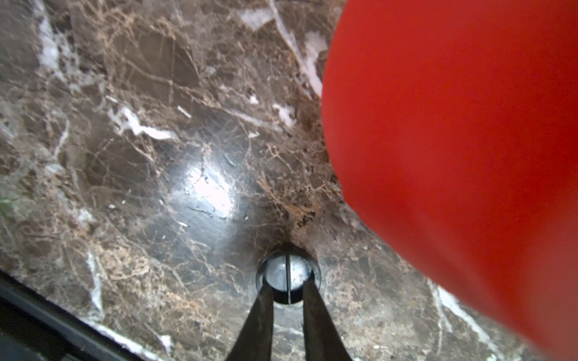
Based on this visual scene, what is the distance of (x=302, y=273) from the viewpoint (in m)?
0.115

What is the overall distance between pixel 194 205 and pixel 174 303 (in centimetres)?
5.8

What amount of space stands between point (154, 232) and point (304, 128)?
0.096 m

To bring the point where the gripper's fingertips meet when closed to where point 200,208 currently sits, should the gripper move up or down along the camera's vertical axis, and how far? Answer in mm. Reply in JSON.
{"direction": "up", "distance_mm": 36}

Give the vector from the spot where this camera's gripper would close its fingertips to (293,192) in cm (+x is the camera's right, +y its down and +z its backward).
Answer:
(0.3, -4.4, -1.3)

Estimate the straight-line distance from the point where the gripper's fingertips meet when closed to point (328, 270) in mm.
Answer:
33

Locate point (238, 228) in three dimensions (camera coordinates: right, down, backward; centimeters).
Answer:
(-2.7, 2.5, -11.1)

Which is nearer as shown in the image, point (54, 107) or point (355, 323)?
point (54, 107)

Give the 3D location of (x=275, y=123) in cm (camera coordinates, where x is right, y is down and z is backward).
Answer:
(-0.6, -2.6, -10.1)

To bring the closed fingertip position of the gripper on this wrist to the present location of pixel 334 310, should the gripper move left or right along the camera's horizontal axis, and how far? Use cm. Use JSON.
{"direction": "right", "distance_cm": 2.8}

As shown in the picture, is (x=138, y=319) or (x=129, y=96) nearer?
(x=129, y=96)

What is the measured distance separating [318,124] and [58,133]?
0.126m

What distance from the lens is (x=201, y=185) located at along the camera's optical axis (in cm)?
10.6

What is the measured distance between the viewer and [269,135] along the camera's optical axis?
10.2 centimetres

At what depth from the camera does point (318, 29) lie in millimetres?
94

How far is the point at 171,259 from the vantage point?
0.113 m

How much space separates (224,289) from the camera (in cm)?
11.8

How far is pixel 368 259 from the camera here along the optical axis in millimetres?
118

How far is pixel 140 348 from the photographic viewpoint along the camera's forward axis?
0.403 feet

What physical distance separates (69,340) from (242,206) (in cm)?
12.5

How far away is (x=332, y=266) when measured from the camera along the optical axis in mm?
118

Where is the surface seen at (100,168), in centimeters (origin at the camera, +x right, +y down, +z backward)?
(-9.5, -0.5, -10.2)

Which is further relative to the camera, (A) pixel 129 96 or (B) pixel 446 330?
(B) pixel 446 330

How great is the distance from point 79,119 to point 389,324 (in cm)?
20.2

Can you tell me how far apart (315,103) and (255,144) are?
35 mm
